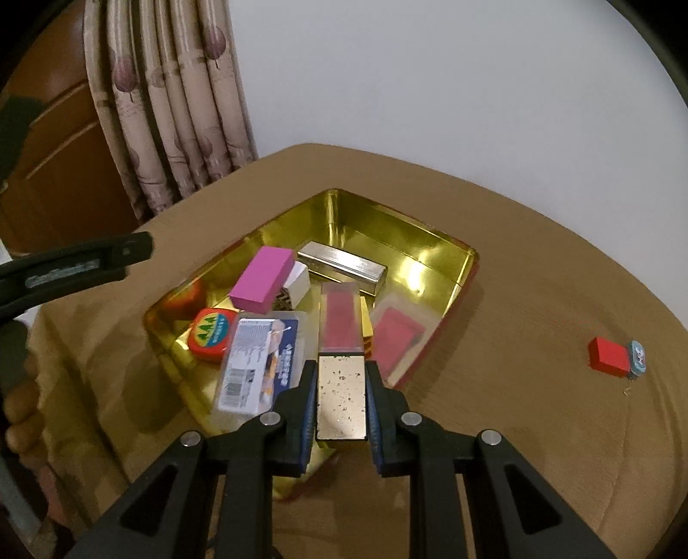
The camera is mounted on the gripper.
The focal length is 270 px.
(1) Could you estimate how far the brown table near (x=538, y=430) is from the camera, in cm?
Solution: ~14.2cm
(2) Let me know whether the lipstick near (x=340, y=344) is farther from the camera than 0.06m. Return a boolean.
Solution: true
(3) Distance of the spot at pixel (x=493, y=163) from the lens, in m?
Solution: ~0.338m
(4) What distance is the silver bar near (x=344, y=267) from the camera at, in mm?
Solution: ~236mm
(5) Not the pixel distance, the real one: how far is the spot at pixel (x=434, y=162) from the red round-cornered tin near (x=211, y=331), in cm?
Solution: ~44.3cm
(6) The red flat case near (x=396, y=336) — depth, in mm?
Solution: ~207mm
